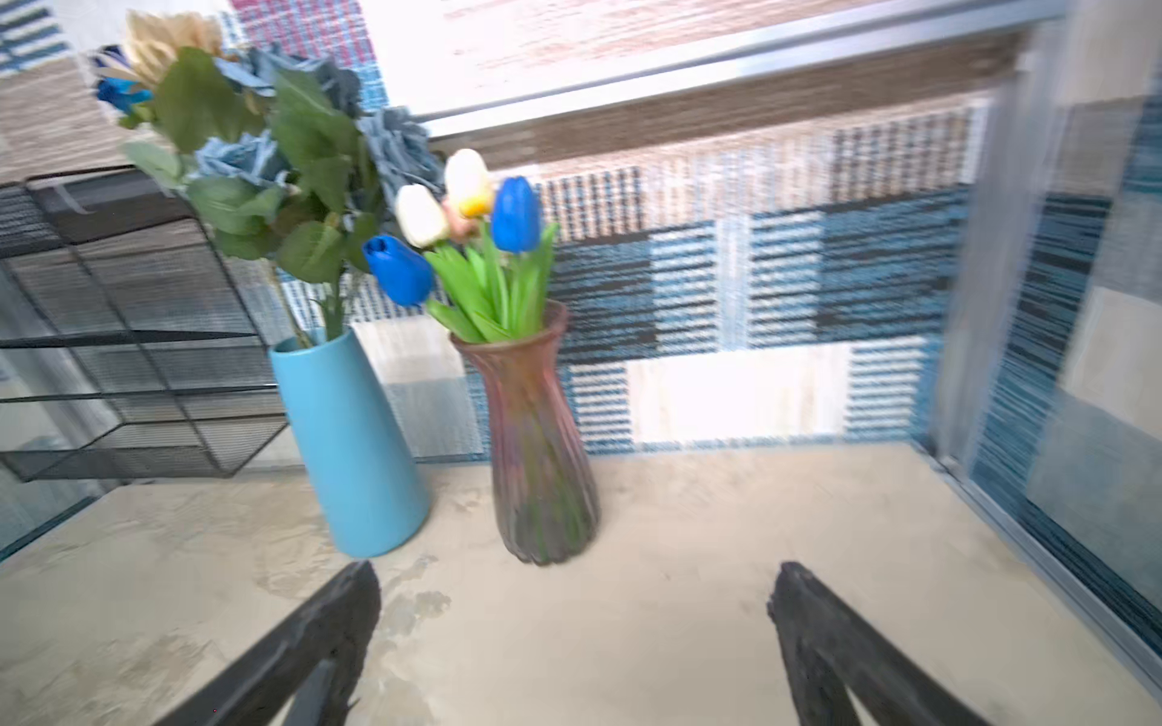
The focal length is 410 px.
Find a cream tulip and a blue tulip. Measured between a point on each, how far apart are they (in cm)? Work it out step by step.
Cream tulip: pixel (421, 218), depth ≈ 30.5 cm
Blue tulip: pixel (405, 276), depth ≈ 26.0 cm
Gap in the image plane ≈ 5.0 cm
Depth gap = 30.5 − 26.0 = 4.5 cm
Straight-line distance = √(gap in the image plane² + depth gap²) = √(5.0² + 4.5²) = 6.7 cm
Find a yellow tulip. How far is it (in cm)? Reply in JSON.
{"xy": [466, 172], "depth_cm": 29.4}
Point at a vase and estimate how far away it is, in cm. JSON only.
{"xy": [542, 477], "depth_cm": 35.4}
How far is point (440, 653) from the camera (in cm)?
32.8
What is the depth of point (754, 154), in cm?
40.2
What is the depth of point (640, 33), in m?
0.372
